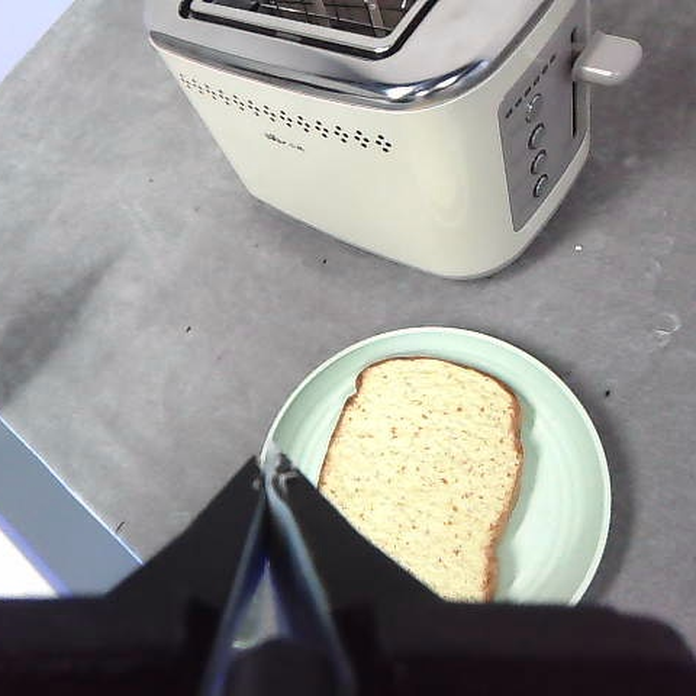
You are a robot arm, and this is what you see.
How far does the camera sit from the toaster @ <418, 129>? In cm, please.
31.8 cm

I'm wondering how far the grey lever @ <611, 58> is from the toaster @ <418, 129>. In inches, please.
4.3 in

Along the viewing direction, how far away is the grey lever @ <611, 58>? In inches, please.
13.1 in

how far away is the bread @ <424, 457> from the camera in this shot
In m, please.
0.383 m

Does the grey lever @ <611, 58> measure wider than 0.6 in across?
yep

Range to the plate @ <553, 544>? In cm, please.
35.3 cm

